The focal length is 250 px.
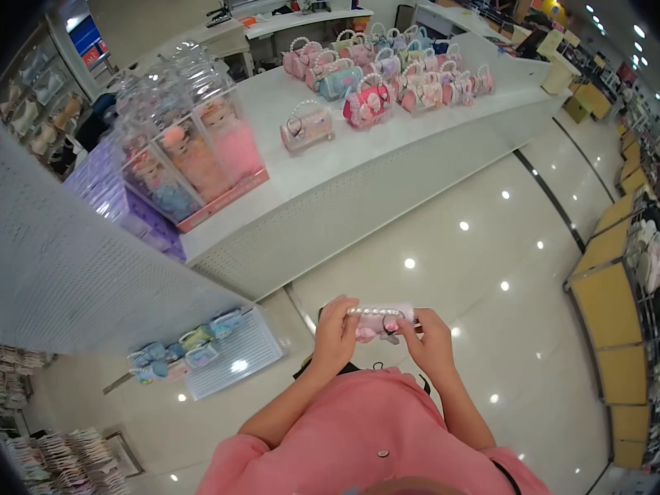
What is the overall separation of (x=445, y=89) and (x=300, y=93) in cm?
58.0

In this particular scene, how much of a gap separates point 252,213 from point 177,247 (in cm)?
22.3

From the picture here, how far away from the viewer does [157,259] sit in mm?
480

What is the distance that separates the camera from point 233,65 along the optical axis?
1.86 meters

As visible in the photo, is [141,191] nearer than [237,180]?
Yes

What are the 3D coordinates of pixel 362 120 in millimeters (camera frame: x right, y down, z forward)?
(93, -384, 693)

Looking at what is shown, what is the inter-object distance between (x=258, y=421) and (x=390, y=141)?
31.89 inches

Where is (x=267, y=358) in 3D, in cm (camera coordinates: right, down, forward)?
(-32.4, 55.4, 116.6)

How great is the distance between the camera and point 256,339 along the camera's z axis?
1171 mm

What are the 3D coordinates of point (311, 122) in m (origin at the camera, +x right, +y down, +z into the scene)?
(-0.055, -0.350, 0.647)

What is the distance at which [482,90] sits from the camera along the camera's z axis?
839mm

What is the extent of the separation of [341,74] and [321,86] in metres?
0.08

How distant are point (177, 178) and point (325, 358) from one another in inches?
19.17

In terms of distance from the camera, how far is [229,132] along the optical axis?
490 millimetres

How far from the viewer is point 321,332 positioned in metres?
0.39

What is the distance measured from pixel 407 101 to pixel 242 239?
0.73 metres

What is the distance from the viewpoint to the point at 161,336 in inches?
32.20

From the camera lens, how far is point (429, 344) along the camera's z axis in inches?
14.59

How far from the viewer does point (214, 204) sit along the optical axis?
2.006 feet
